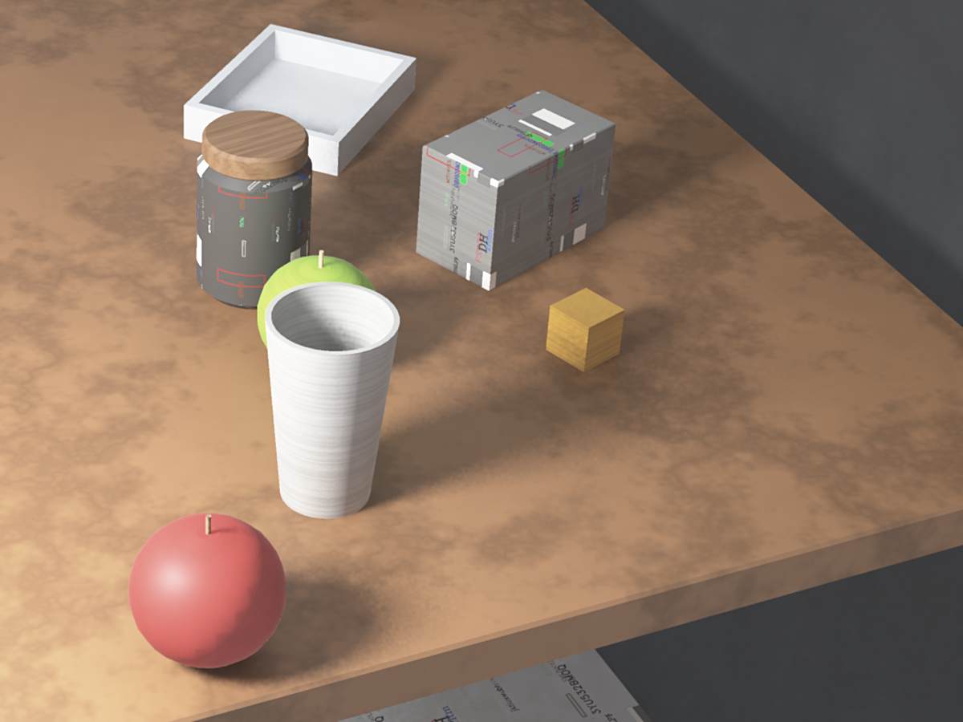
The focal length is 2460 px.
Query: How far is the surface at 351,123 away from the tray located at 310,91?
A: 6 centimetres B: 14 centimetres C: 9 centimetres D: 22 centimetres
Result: C
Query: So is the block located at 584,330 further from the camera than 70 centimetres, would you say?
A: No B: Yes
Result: B
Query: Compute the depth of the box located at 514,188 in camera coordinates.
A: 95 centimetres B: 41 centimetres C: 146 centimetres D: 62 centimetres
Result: C
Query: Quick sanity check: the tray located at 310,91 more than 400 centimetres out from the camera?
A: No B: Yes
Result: A
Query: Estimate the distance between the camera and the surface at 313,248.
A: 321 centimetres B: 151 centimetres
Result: B
